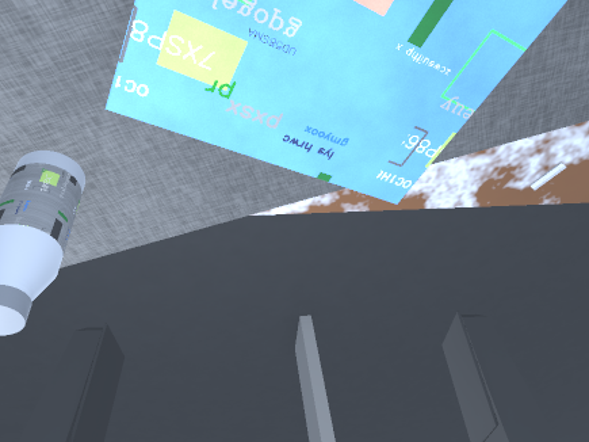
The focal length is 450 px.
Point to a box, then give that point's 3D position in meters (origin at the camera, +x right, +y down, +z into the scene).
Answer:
(335,49), at (0.021, -0.088, 0.230)

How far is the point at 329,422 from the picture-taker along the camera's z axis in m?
1.44

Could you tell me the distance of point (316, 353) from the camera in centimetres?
161.0

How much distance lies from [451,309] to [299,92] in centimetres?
177.6

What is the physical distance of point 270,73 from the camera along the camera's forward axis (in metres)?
0.23

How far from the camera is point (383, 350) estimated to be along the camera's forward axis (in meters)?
2.00

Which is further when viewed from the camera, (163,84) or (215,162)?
(215,162)

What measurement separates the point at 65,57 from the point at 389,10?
0.650 ft

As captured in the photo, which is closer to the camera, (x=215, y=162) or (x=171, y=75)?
(x=171, y=75)

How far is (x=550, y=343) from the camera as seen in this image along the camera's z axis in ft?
7.19

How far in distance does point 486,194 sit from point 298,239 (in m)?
1.02

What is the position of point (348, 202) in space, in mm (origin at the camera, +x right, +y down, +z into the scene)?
(48, -16, 403)

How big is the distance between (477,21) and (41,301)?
1565 millimetres

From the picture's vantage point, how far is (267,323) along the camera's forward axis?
172.5 centimetres

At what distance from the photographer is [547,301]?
1910mm

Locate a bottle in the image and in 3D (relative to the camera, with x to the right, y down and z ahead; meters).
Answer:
[23,242], at (-0.157, 0.012, 0.264)

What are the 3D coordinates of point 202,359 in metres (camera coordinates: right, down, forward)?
(-0.371, 0.559, 1.843)

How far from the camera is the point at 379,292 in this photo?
1.69 metres
